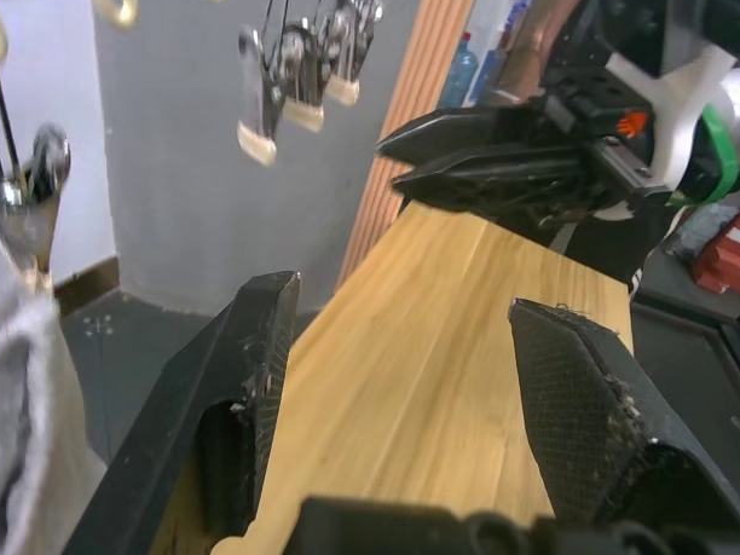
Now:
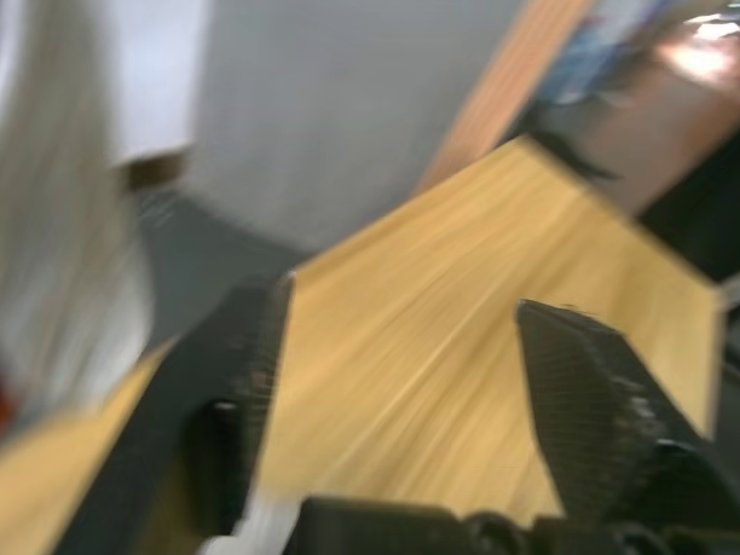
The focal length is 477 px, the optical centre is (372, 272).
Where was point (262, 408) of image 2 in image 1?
on the gripper
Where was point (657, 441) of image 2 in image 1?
on the gripper
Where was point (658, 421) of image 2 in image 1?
on the gripper
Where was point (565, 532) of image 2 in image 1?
on the gripper
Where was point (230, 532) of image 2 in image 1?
on the gripper
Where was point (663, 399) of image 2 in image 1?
on the gripper
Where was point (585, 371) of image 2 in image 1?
on the gripper
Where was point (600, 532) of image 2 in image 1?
on the gripper
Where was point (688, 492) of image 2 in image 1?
on the gripper
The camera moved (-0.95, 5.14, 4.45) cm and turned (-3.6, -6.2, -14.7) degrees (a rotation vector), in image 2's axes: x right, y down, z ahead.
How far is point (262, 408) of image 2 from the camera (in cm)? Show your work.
Match in image 1: it moves with the camera, so can't triangulate
Estimated depth ≈ 7.3 cm
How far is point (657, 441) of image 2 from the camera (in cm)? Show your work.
Match in image 1: it moves with the camera, so can't triangulate
Estimated depth ≈ 6.3 cm
